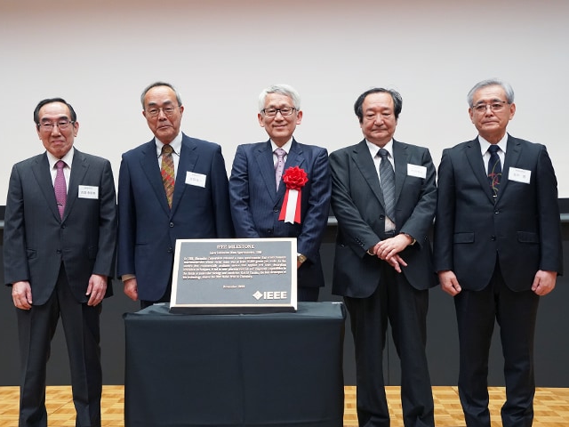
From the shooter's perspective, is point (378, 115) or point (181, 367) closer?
point (181, 367)

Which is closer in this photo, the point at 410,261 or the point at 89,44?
the point at 410,261

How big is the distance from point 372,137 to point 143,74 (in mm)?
2195

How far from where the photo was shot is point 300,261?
2.74 meters

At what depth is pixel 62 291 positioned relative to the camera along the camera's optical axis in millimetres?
2923

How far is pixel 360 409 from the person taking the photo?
9.61 ft

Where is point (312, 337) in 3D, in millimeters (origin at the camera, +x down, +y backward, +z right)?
(429, -2068, 97)

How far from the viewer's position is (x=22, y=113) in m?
4.49

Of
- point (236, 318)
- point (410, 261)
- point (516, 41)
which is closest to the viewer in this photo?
point (236, 318)

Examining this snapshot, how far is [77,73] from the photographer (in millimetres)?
4470

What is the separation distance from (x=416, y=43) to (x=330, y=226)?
148cm

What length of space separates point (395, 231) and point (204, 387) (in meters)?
1.25

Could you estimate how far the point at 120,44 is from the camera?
446 cm

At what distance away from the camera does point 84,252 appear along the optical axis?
9.62 feet

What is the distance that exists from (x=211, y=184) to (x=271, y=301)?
3.52 ft

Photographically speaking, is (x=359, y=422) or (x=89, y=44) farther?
(x=89, y=44)

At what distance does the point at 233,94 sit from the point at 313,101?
1.96ft

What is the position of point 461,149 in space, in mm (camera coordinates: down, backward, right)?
(-323, -3008, 888)

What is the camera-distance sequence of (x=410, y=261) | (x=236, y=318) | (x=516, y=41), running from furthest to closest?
(x=516, y=41), (x=410, y=261), (x=236, y=318)

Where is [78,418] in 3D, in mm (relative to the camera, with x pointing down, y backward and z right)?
(1026, -2973, -1031)

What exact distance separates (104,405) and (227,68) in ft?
8.23

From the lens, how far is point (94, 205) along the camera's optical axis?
2.98 m

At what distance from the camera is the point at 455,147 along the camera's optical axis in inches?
120
